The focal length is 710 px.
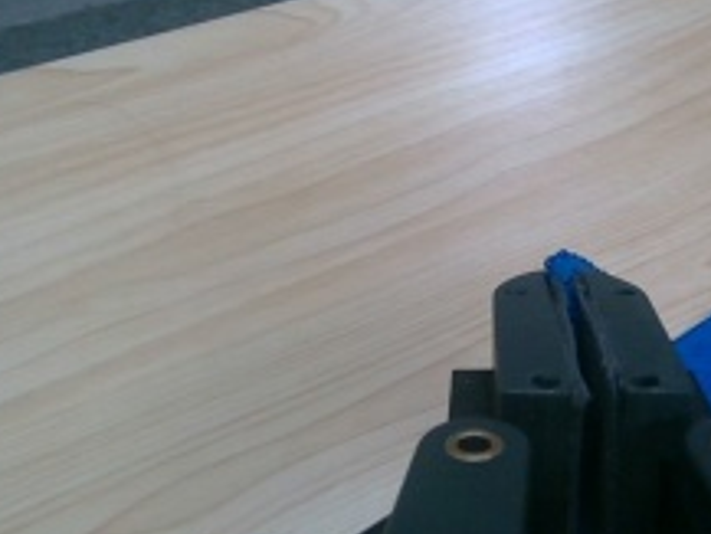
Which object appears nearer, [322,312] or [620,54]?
[322,312]

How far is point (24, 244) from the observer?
0.242m

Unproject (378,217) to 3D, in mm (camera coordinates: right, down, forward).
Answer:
(9, -16, 239)

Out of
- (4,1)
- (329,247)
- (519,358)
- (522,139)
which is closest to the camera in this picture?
(519,358)

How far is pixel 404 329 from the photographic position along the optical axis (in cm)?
21.3

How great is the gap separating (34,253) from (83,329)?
0.113 ft

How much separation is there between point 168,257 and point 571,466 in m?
0.180

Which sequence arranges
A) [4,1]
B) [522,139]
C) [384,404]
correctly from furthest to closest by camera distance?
1. [4,1]
2. [522,139]
3. [384,404]

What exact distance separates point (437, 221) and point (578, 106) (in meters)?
0.080

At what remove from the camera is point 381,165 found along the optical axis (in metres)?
0.253

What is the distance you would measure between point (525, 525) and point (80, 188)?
22.5 cm

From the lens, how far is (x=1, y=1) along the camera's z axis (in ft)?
4.297

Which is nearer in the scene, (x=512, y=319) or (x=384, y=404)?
(x=512, y=319)

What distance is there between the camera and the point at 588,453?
0.268 feet

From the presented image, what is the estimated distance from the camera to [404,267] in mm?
226

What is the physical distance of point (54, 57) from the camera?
122.6 cm

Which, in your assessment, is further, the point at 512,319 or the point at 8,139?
the point at 8,139

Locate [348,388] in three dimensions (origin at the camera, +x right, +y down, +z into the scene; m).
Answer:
(-0.001, 0.034, 0.204)

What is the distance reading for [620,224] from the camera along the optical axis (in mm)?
230

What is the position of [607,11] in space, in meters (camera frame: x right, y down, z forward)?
(0.110, -0.112, 0.298)

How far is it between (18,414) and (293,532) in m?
0.082

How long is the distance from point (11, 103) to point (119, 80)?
37mm

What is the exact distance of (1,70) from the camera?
1.214 meters
